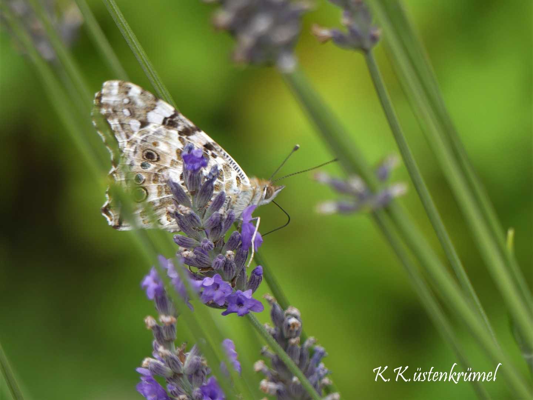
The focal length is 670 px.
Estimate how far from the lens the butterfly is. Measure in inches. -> Looks like 4.4 in.
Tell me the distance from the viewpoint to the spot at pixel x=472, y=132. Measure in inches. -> It's 6.2 in away.
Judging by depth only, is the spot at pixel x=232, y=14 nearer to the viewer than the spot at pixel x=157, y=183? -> yep
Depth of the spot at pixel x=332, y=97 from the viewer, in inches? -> The depth is 6.5 in.
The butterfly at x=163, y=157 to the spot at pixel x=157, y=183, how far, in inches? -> Just about 0.2 in.
